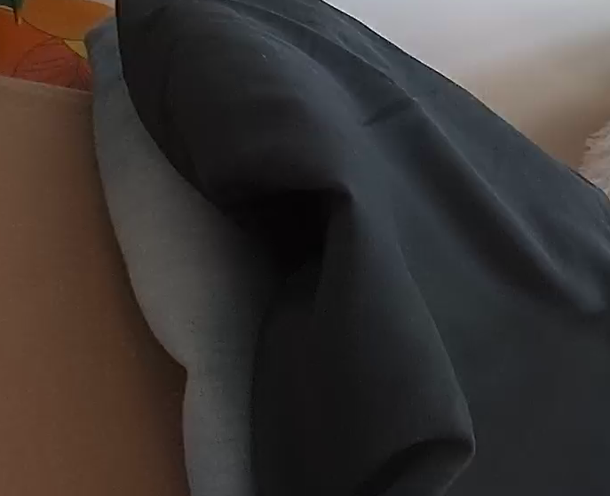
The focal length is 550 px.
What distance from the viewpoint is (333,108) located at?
157mm

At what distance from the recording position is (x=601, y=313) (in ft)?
0.705

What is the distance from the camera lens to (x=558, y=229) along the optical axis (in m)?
0.221

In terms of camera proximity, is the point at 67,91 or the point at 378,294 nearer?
the point at 378,294

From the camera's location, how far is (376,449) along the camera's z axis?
10.7cm

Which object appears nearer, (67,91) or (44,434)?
(44,434)

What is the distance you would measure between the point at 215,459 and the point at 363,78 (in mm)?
133

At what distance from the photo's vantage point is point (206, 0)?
0.541 feet

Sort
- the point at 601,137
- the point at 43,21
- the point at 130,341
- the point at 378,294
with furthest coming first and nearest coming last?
the point at 601,137
the point at 43,21
the point at 130,341
the point at 378,294

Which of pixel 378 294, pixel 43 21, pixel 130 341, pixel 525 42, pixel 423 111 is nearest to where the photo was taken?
pixel 378 294

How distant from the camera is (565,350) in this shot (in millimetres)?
194

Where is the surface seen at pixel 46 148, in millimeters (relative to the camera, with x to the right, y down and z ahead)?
(-99, -43, 191)

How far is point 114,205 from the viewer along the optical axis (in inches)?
6.96

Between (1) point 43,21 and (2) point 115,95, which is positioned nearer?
(2) point 115,95

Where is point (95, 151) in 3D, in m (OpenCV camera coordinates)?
(-0.084, -0.042, 0.207)

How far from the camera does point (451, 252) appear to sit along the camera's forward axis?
18.2cm

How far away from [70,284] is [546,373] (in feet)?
0.562

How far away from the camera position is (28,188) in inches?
6.98

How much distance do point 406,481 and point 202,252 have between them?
0.085 metres

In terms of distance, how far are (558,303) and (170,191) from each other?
152 millimetres

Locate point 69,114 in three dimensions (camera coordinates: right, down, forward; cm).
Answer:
(-9.8, -5.9, 20.8)

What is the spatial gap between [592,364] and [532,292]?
0.043 meters

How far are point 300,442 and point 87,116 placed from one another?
0.545 ft
